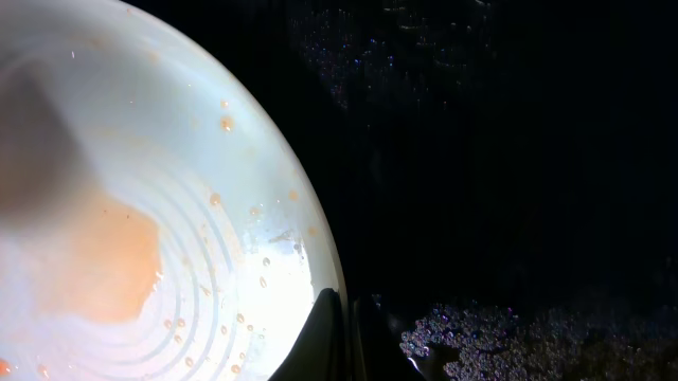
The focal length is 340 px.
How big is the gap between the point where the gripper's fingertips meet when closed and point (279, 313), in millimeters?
22

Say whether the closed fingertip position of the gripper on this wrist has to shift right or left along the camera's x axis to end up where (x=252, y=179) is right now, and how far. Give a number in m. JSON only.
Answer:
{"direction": "left", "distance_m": 0.025}

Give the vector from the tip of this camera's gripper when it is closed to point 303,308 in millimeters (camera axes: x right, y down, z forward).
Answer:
(-10, 2, 10)

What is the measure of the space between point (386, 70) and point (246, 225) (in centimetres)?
6.2

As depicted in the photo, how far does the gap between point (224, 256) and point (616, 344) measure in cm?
11.5

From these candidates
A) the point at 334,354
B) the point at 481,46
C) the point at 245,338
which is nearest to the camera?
the point at 334,354

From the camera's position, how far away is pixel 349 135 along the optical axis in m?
0.101

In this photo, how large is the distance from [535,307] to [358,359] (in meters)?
0.061

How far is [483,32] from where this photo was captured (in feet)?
0.295

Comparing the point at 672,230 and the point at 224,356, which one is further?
the point at 224,356

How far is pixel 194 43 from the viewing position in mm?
102

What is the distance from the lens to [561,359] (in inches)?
3.79

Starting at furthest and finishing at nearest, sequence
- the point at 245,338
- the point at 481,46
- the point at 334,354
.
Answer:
the point at 245,338 → the point at 481,46 → the point at 334,354

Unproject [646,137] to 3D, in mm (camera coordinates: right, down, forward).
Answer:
(78, -13, 85)

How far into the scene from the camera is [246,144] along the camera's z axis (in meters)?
0.102

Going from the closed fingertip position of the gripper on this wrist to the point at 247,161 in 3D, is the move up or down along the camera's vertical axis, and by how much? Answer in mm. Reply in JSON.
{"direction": "up", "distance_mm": 43}

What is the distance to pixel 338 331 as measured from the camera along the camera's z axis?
3.03 inches

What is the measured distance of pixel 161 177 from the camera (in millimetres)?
110

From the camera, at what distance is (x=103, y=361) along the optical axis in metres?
0.125

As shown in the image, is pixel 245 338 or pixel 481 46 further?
pixel 245 338

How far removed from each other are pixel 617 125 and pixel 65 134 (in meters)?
0.167

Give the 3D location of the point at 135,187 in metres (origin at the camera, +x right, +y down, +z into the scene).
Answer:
(-0.067, 0.000, 0.113)

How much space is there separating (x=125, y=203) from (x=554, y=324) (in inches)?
5.43

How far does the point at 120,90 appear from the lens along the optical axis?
0.354 ft

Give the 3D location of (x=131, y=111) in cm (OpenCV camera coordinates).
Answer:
(-6.5, -2.5, 10.9)
